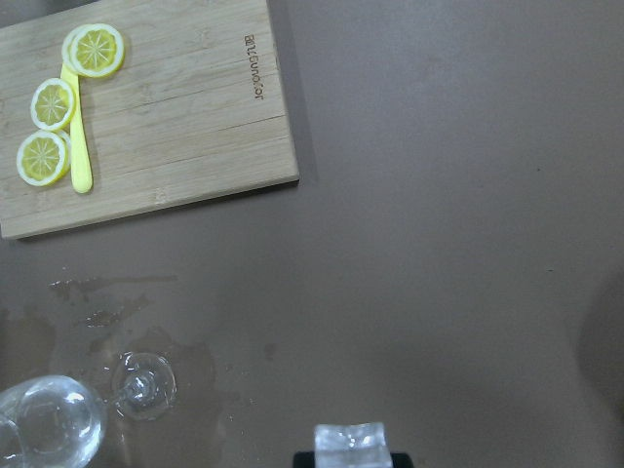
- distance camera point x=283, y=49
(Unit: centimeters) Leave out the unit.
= 47.4
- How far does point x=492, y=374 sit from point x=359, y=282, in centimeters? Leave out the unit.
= 14.9
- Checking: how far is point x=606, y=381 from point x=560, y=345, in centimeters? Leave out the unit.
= 4.9
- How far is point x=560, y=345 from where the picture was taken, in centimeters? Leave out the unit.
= 41.0
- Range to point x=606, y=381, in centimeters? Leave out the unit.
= 40.2
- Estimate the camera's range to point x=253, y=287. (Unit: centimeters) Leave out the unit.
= 45.6
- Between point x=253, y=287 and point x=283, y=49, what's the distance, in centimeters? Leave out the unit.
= 25.0
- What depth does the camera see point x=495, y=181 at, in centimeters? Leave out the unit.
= 43.1
